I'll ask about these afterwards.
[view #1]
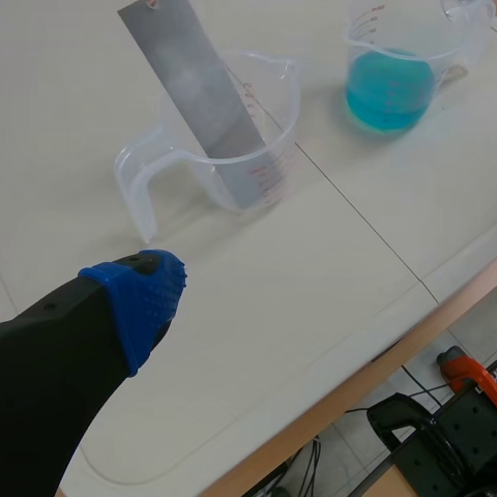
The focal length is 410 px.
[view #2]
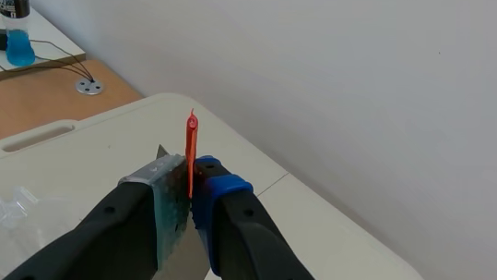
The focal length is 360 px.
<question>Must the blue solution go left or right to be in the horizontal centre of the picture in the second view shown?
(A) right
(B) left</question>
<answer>A</answer>
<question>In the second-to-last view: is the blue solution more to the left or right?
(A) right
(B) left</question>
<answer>A</answer>
